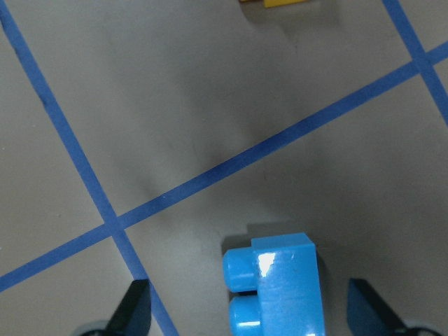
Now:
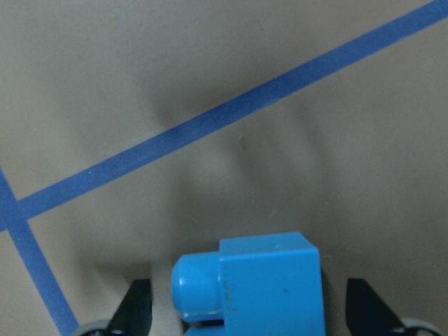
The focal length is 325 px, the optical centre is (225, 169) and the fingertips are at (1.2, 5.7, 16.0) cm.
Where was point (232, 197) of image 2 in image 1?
[258, 210]
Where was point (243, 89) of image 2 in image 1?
[263, 138]
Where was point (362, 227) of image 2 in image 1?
[347, 228]
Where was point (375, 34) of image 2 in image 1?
[352, 97]
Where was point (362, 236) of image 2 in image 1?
[348, 234]
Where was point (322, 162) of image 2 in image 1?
[318, 185]
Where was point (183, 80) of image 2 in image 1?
[223, 134]
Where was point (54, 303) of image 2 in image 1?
[143, 283]
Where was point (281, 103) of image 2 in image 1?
[289, 146]
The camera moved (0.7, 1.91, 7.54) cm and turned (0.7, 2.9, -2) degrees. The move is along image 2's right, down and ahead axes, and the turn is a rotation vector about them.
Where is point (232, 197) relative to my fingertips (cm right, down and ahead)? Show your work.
Same point in image 1: (258, 210)
Lens distortion: small
With the camera's turn undone = (258, 210) rotated by (-0.7, -2.9, 2) degrees = (240, 215)
Parallax in y = 215 − 197 = 18 px
Pixels from centre = 215 − 169 = 46 px
Depth = (focal length × move down − pixels from centre × move ahead) ÷ parallax = (325 × 1.91 − 46 × 7.54) ÷ 18 = (620.75 − 346.84) ÷ 18 = 273.91 ÷ 18 = 15.2 cm
Right of the camera = (x − centre x) × depth ÷ focal length = (232 − 225) × 15.2 ÷ 325 = 0.3 cm
Down from the camera = (y − centre y) × depth ÷ focal length = (197 − 169) × 15.2 ÷ 325 = 1.3 cm
From the fingertips = (right, down, depth) − fingertips = (0.3, 1.3, 15.2) − (1.2, 5.7, 16.0) = (-0.9, -4.4, -0.8) cm
If I closed now, would that point be between the fingertips? no
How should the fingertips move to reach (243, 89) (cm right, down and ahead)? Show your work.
Same point in image 1: (263, 138)
Lens distortion: small
With the camera's turn undone = (263, 138) rotated by (-0.7, -2.9, 2) degrees = (247, 143)
Parallax in y = 143 − 89 = 54 px
Pixels from centre = 143 − 169 = -26 px
Depth = (focal length × move down − pixels from centre × move ahead) ÷ parallax = (325 × 1.91 − (-26) × 7.54) ÷ 54 = (620.75 − (-196.04)) ÷ 54 = 816.79 ÷ 54 = 15.1 cm
Right of the camera = (x − centre x) × depth ÷ focal length = (243 − 225) × 15.1 ÷ 325 = 0.8 cm
Down from the camera = (y − centre y) × depth ÷ focal length = (89 − 169) × 15.1 ÷ 325 = -3.7 cm
From the fingertips = (right, down, depth) − fingertips = (0.8, -3.7, 15.1) − (1.2, 5.7, 16.0) = (-0.4, -9.4, -0.9) cm
If I closed now, would that point be between the fingertips? no
